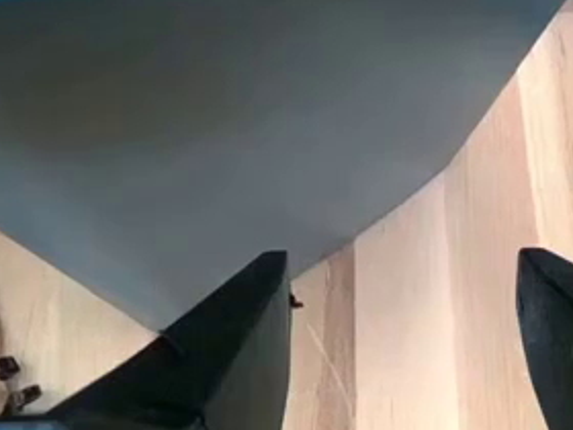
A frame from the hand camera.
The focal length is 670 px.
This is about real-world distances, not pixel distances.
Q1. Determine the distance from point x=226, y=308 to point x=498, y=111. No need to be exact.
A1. 28 cm

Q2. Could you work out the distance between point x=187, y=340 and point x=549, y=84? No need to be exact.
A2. 31 cm

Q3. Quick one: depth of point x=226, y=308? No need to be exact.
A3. 8 cm

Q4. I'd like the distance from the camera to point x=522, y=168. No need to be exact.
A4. 32 cm

